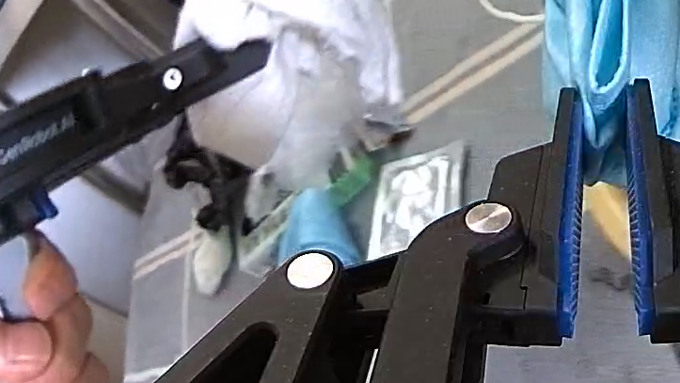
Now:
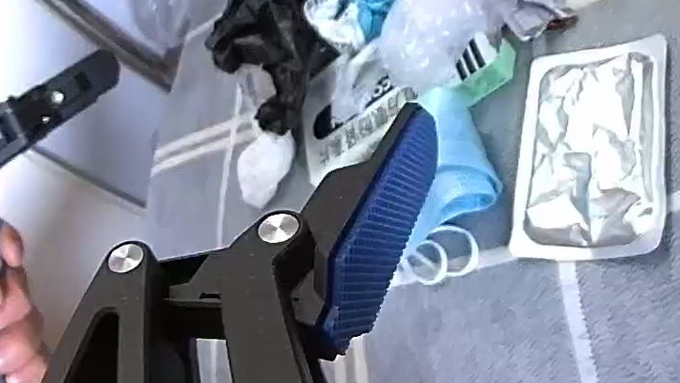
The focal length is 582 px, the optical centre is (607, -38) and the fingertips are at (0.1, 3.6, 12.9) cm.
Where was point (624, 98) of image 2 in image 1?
[432, 190]
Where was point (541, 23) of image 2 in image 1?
[385, 136]
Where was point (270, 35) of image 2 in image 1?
[201, 157]
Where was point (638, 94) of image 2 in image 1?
[441, 186]
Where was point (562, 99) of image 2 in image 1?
[397, 193]
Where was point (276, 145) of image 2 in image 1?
[215, 243]
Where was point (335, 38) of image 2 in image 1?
[245, 156]
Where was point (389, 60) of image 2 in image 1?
[282, 171]
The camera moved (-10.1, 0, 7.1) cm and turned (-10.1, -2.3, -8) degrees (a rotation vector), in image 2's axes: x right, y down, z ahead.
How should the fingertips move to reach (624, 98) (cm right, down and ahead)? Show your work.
In image 1: (432, 190)
Lens distortion: too large to triangulate
Estimated depth ~ 23.5 cm
Right of the camera = (x - centre x) * depth / focal length = (624 - 607) * 23.5 / 582 = 0.7 cm
Down from the camera = (y - centre y) * depth / focal length = (98 - (-38)) * 23.5 / 582 = 5.5 cm
Offset = (right, down, depth) - fingertips = (0.7, 5.5, 23.5) - (0.1, 3.6, 12.9) = (0.6, 1.9, 10.6) cm
Between the fingers? no
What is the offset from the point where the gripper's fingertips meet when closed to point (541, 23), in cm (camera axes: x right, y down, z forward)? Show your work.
In image 1: (385, 136)
Lens distortion: too large to triangulate
Estimated depth ~ 27.5 cm
Right of the camera = (x - centre x) * depth / focal length = (541 - 607) * 27.5 / 582 = -3.1 cm
Down from the camera = (y - centre y) * depth / focal length = (23 - (-38)) * 27.5 / 582 = 2.9 cm
Offset = (right, down, depth) - fingertips = (-3.1, 2.9, 27.5) - (0.1, 3.6, 12.9) = (-3.2, -0.7, 14.6) cm
Between the fingers? no
